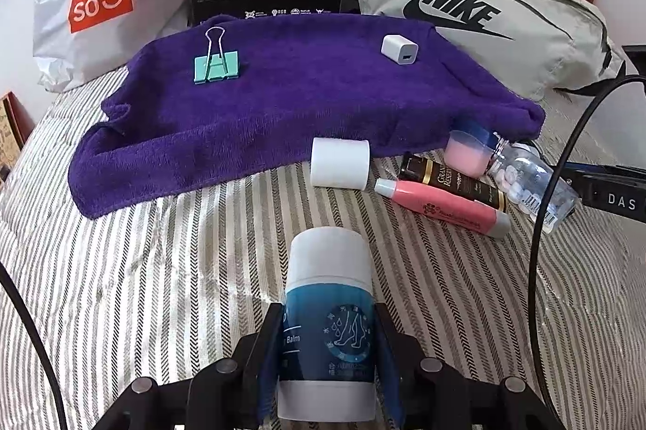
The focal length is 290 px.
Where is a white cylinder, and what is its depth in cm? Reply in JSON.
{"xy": [340, 163], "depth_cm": 14.6}
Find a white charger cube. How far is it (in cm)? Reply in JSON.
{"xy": [397, 48], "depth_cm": 24.1}
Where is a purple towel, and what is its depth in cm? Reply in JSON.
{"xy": [314, 75], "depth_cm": 22.5}
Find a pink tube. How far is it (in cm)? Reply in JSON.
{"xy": [431, 202], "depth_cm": 15.3}
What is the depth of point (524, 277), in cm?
14.6
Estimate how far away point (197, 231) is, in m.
0.145
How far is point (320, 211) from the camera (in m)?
0.158
